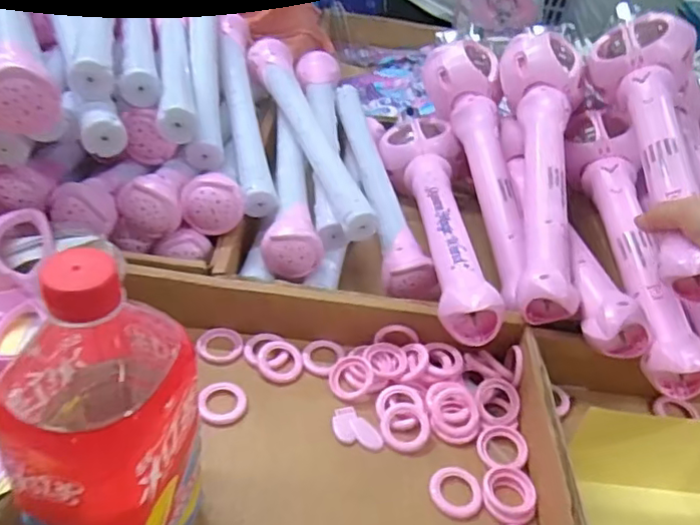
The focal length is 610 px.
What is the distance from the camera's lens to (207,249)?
545 millimetres

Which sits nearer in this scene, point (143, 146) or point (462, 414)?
point (462, 414)

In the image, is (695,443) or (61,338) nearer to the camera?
(61,338)

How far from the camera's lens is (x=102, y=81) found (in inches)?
18.95

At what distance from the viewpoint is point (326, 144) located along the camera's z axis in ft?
1.99

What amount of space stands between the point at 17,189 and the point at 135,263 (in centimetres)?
12.3

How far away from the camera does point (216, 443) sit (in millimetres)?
441

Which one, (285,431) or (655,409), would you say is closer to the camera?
(285,431)

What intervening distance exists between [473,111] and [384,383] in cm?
32.4

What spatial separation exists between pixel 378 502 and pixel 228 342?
0.18 m

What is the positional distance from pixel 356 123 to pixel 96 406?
0.45m

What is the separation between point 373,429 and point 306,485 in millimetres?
68

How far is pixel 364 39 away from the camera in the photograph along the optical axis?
1.02 meters

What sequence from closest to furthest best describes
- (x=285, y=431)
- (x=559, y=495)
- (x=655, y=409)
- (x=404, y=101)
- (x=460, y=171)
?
(x=559, y=495)
(x=285, y=431)
(x=655, y=409)
(x=460, y=171)
(x=404, y=101)

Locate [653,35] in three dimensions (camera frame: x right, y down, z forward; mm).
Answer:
(304, -227, 610)

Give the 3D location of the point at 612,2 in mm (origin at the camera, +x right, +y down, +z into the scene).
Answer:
(716, -710, 1664)

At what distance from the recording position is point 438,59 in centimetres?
67.4

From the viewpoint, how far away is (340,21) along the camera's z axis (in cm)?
100.1

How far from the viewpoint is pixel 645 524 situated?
43.2 cm

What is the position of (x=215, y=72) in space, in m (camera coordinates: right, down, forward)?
(-0.142, -0.200, 0.641)

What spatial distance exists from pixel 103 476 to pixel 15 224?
0.919ft

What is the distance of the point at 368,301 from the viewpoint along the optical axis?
50.8 cm

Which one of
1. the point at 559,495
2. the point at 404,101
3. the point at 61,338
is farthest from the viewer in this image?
the point at 404,101
